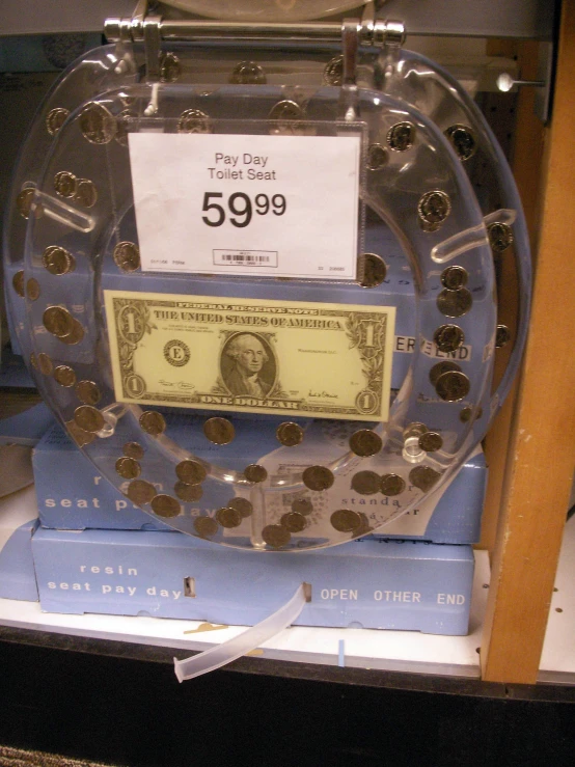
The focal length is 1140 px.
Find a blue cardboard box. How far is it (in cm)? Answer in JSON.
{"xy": [117, 513], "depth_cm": 95.0}
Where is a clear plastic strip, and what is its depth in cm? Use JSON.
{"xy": [242, 639], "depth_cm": 93.8}
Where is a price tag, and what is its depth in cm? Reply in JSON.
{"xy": [247, 203], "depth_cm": 77.0}
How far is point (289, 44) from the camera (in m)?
0.770
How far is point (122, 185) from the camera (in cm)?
79.5
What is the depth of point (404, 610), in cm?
94.4
